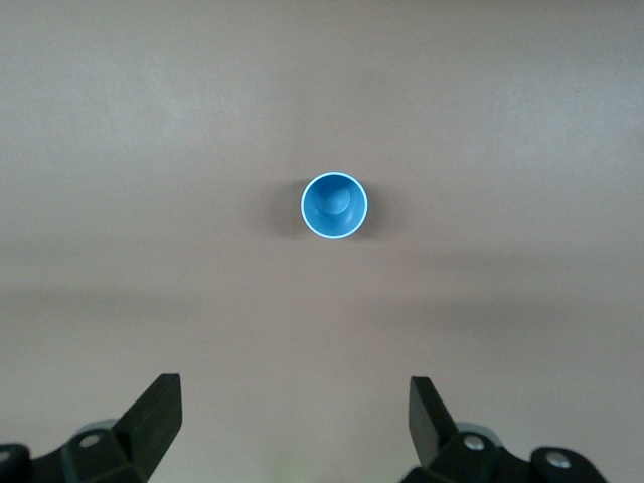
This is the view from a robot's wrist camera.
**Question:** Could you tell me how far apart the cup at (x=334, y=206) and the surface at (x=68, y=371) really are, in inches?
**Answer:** That's roughly 19.8 inches.

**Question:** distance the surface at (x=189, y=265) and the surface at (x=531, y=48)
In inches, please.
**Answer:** Estimated: 22.2 inches.

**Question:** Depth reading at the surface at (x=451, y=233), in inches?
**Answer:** 22.3 inches, roughly.

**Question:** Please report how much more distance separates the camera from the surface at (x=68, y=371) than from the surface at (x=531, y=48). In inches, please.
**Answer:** Roughly 4.2 inches farther from the camera.

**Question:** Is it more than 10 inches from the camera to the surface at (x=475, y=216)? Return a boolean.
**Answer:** True

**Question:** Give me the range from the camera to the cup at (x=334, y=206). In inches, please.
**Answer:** Approximately 22.0 inches.

